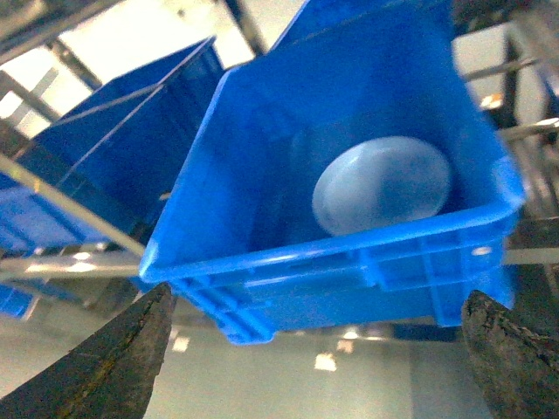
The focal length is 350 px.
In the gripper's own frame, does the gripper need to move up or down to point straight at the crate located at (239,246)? down
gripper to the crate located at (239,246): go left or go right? left
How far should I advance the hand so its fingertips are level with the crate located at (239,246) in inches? 13.0 inches
